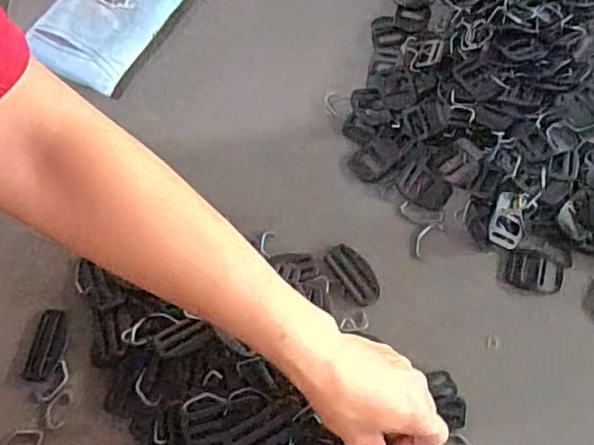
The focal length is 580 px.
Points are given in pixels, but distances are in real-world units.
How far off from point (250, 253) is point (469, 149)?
0.901 feet

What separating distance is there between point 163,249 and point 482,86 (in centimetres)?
36.1

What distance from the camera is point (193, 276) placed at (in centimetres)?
33.9

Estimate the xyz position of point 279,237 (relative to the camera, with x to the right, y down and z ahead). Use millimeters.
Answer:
(-14, 12, 525)

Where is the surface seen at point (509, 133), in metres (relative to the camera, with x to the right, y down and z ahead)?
(0.199, -0.084, 0.525)

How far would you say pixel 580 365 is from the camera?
0.463 meters

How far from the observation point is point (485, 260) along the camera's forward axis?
49.9 cm

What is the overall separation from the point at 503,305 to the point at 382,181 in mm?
156

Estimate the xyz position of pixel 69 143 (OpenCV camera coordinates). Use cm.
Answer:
(-11.4, -4.1, 30.8)

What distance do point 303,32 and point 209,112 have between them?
0.131 m

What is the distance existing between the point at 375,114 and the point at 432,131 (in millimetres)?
58

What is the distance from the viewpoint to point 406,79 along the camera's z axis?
577 millimetres

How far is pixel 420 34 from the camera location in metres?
0.598

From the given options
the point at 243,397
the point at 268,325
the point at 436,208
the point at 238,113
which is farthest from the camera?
the point at 238,113

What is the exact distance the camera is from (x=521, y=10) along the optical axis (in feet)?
1.850

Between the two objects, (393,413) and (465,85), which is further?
(465,85)

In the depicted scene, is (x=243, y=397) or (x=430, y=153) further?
(x=430, y=153)

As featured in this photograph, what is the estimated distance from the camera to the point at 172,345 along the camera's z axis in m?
0.484

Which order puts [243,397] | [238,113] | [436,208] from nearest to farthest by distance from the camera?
1. [243,397]
2. [436,208]
3. [238,113]

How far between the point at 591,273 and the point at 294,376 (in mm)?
284

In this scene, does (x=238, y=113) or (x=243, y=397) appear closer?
(x=243, y=397)

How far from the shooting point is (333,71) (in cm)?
58.7

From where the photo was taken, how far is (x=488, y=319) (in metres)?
0.482
